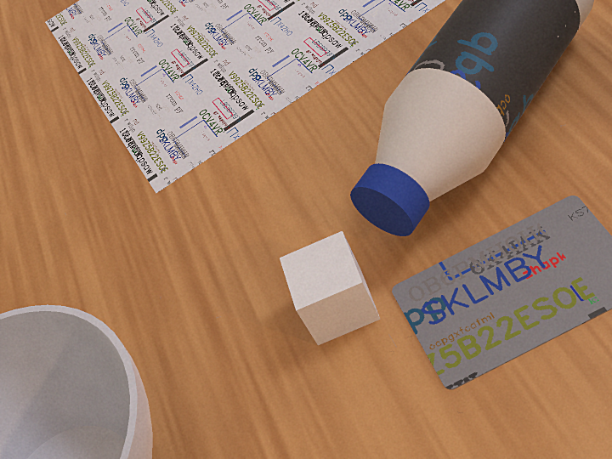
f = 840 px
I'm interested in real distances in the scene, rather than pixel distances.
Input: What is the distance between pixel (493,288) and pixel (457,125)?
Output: Approximately 7 cm
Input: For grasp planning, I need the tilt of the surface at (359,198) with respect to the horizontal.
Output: Approximately 90 deg
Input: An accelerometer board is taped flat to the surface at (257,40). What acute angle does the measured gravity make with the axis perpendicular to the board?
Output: Approximately 0 deg
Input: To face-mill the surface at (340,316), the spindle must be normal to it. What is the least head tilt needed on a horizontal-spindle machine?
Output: Approximately 0 deg
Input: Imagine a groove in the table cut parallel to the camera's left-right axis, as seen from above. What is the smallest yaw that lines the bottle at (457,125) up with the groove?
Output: Approximately 54 deg
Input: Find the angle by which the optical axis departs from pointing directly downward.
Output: Approximately 42 deg
